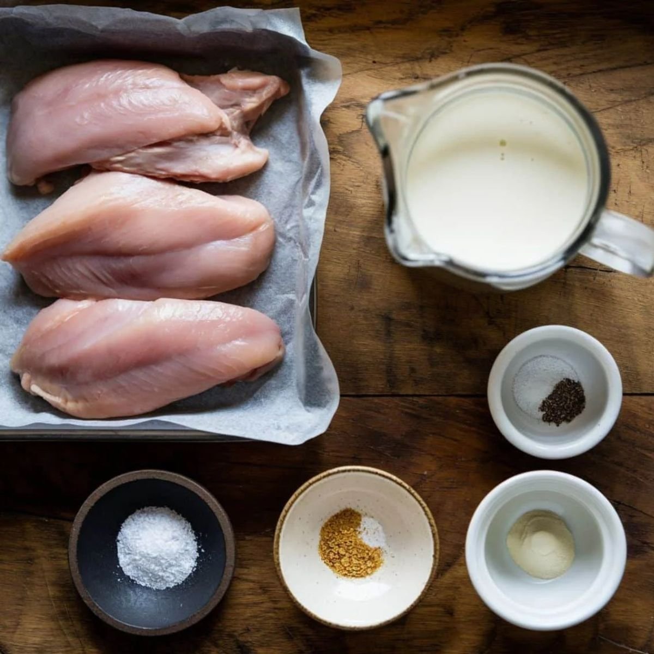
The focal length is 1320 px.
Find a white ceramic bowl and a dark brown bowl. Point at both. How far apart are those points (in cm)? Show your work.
White ceramic bowl: pixel (398, 550), depth: about 86.3 cm
Dark brown bowl: pixel (125, 591), depth: about 86.3 cm
Offset across the image: about 18.0 cm
Depth offset = 86.3 - 86.3 = 0.0 cm
Distance = sqrt(offset across the image^2 + depth offset^2) = sqrt(18.0^2 + 0.0^2) = 18.0 cm
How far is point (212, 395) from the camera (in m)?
0.869
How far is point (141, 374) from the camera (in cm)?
84.0
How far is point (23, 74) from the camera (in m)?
0.874
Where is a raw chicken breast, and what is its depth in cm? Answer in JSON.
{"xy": [140, 352], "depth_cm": 83.6}
